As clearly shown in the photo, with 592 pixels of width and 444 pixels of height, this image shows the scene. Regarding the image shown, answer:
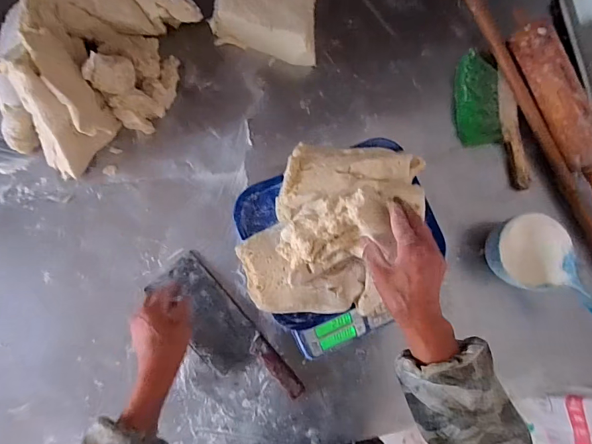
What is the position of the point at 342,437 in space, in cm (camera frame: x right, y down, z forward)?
(8.1, 37.5, 65.3)

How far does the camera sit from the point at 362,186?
532 mm

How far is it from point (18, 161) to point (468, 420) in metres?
0.798

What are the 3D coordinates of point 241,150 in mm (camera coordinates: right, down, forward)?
(-101, -134, 697)

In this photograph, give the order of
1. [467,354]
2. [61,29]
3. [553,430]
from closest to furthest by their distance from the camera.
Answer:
[467,354], [61,29], [553,430]

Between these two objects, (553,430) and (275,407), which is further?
(553,430)

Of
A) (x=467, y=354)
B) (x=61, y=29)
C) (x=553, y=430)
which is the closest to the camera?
(x=467, y=354)

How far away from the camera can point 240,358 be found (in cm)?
65.1

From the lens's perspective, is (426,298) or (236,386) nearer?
(426,298)

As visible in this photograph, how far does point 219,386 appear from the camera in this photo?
644 millimetres

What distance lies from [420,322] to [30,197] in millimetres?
666

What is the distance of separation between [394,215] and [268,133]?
0.345m

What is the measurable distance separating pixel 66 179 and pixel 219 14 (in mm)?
401

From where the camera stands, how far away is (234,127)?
70.3 cm

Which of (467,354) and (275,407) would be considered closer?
(467,354)

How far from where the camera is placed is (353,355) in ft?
2.185

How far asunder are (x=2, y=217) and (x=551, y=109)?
985 millimetres

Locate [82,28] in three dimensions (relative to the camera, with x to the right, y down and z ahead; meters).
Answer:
(-0.361, -0.328, 0.635)

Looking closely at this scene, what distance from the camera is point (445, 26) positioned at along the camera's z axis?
2.454 ft

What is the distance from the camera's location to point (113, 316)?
25.19 inches

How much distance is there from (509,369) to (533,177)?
35.5 centimetres

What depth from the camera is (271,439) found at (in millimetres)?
643

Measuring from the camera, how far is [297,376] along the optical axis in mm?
649
